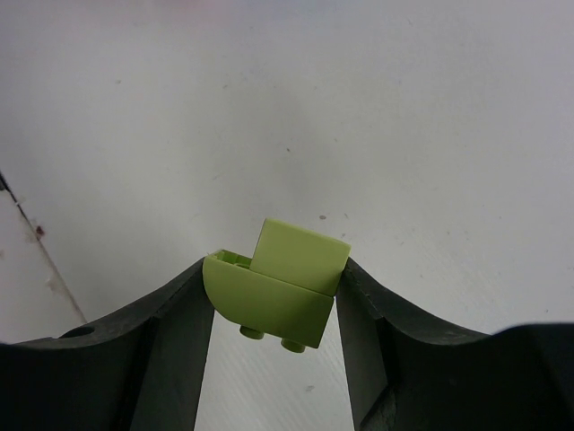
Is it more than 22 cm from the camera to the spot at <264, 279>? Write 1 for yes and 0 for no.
0
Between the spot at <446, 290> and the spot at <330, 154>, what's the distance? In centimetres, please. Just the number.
16.7
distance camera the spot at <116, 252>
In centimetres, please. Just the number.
28.2
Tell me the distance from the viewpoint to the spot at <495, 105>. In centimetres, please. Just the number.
39.2
